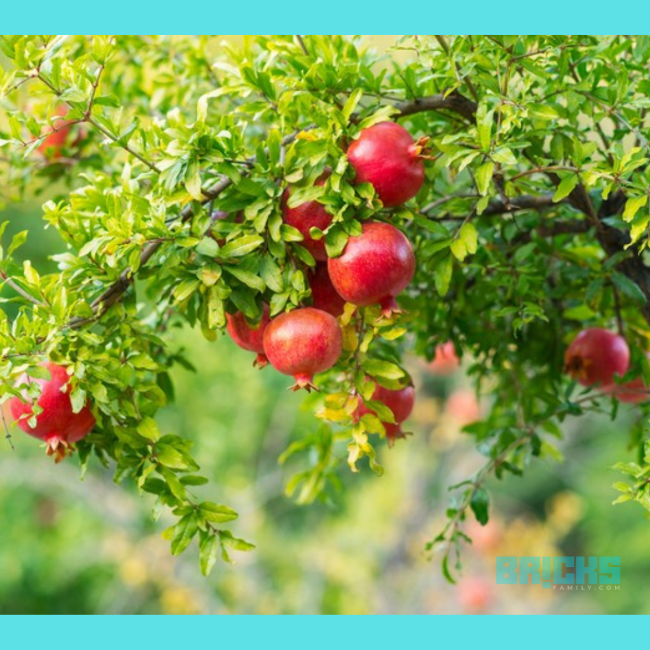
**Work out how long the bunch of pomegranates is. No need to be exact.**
about 0.3 m

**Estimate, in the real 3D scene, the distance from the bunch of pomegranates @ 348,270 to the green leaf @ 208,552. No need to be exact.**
about 0.3 m

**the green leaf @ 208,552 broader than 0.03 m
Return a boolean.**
false

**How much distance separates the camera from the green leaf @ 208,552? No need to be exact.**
about 1.5 m

